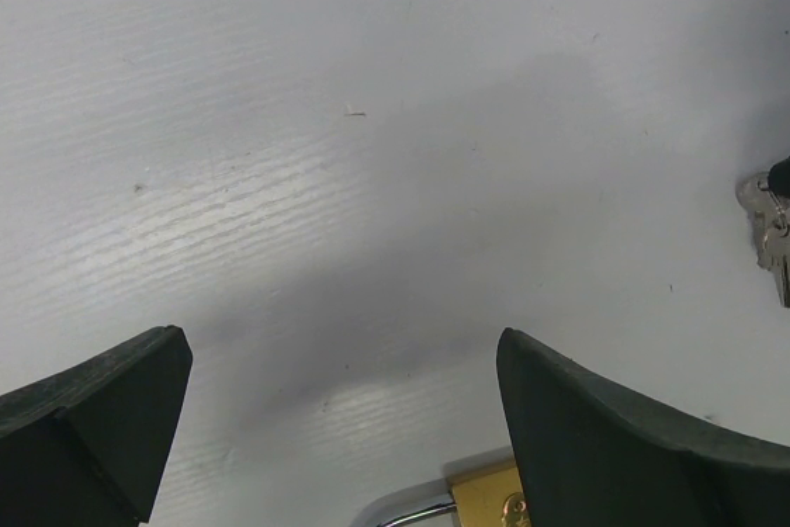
Horizontal side of the brass padlock where the fingertips appear: left
Horizontal move in the image needed to bring the key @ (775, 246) to the brass padlock: left.
For the brass padlock versus the key in the camera frame, the vertical direction is down.
